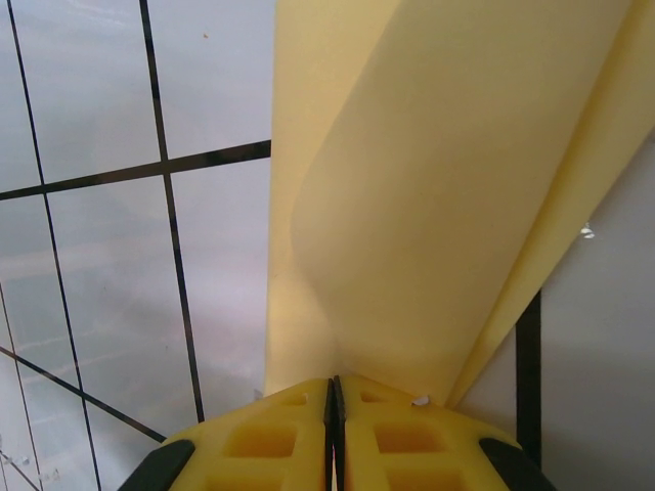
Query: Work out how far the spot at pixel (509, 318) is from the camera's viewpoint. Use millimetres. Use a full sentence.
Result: Measured from the camera, the spot at pixel (509, 318) is 69mm away.
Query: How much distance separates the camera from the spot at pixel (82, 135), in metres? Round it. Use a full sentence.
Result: The camera is separated from the spot at pixel (82, 135) by 0.15m.
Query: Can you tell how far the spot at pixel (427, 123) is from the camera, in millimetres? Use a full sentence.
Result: Relative to the camera, the spot at pixel (427, 123) sits at a depth of 71mm.
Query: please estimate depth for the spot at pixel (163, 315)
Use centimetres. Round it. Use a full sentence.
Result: The spot at pixel (163, 315) appears at a camera distance of 14cm.
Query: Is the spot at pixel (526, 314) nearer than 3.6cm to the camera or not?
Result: no
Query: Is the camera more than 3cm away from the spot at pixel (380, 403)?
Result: yes
